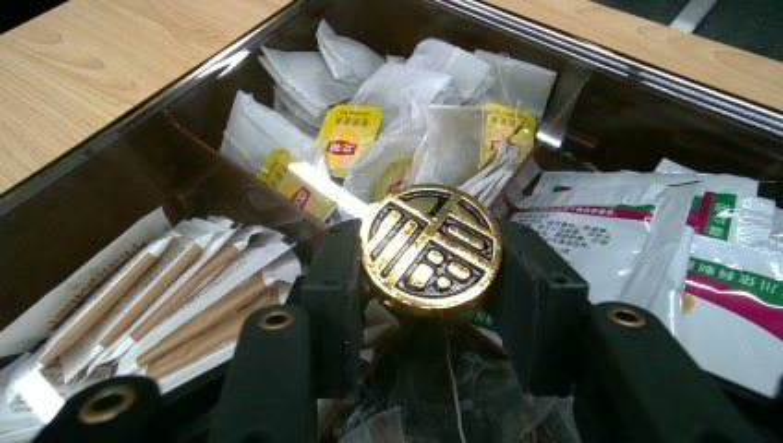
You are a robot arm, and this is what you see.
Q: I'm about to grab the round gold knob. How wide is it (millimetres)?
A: 31
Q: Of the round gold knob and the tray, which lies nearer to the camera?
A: round gold knob
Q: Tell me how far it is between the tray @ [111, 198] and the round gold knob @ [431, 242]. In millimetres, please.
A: 131
